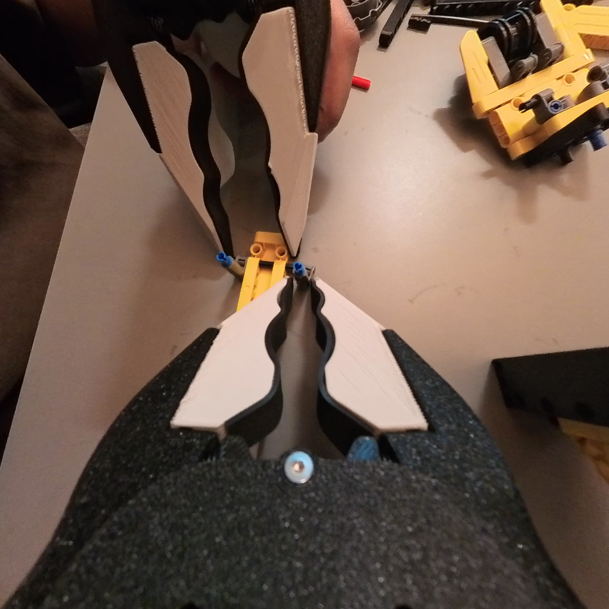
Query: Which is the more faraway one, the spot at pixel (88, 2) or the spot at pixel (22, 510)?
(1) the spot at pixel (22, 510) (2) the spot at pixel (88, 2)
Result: 2
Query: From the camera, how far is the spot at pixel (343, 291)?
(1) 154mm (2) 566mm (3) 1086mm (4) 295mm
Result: 1
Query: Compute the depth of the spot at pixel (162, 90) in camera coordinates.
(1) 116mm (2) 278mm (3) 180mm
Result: 1
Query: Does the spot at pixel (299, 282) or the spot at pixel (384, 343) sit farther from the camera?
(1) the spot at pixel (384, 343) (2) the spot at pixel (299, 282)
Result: 2
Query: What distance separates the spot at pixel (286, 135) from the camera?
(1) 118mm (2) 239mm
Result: 1
